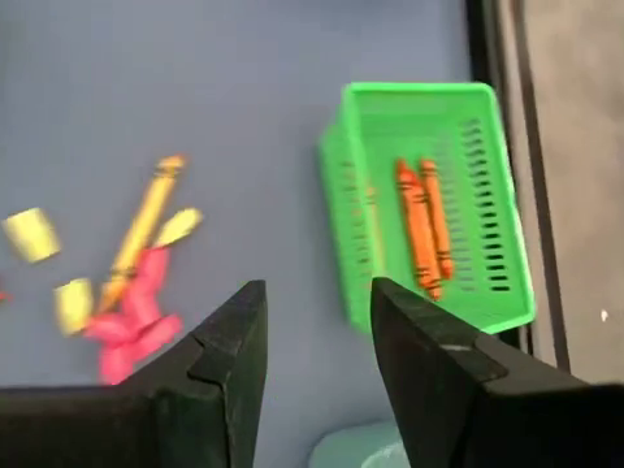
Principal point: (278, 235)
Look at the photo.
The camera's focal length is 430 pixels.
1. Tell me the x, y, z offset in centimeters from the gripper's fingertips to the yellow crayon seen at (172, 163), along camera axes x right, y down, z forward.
(-7.0, -5.8, 13.0)
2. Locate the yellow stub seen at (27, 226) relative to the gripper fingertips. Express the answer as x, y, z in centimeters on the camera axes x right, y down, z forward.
(-13.3, -2.2, 9.8)
